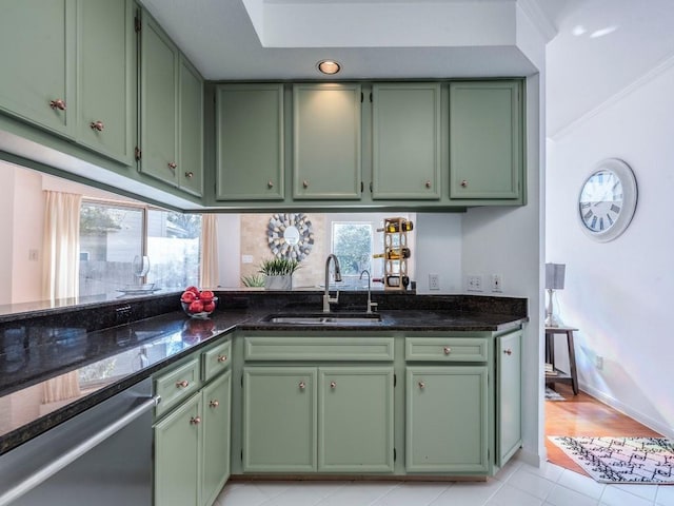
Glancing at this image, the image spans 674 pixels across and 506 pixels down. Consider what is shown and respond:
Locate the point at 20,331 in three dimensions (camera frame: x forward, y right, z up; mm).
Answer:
(1234, -1140, -283)

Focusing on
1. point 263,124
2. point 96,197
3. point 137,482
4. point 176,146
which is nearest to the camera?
point 137,482

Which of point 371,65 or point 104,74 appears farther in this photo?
point 371,65

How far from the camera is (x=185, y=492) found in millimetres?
1354

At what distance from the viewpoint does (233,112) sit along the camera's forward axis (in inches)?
84.3

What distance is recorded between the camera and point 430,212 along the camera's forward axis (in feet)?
8.00

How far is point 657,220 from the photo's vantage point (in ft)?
8.20

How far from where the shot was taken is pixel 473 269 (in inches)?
94.4

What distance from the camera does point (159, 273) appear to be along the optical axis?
16.5 feet

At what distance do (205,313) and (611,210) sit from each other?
10.9 ft

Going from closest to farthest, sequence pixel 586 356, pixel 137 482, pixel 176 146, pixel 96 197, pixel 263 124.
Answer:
pixel 137 482, pixel 176 146, pixel 263 124, pixel 586 356, pixel 96 197

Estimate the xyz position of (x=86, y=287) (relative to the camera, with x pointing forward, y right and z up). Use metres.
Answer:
(4.27, -3.12, -0.43)

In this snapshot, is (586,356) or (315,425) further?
(586,356)

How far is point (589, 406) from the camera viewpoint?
2.93 m

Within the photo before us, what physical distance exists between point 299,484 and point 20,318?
5.02 ft

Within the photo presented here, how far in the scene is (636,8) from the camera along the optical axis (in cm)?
187

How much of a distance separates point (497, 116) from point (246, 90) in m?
1.56

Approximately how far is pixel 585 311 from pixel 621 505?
1915 millimetres

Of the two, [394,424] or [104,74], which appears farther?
[394,424]

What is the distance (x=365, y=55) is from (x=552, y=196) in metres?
2.96

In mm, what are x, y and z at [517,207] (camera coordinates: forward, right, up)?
(2170, 1143, 290)

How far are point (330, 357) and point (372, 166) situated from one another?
3.84 feet

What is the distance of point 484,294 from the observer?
233 centimetres
